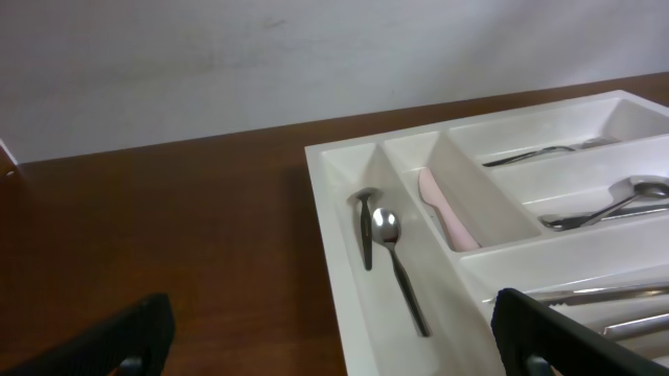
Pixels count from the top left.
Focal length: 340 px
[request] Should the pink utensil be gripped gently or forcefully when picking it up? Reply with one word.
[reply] Gently
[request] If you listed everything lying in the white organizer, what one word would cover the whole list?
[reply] Cutlery
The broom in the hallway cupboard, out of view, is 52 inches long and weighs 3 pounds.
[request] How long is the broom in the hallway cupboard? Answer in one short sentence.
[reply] The broom is 52 inches long.
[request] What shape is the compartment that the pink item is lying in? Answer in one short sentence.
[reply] It is a long rectangle.
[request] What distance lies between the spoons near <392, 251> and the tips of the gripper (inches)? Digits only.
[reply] 9.5
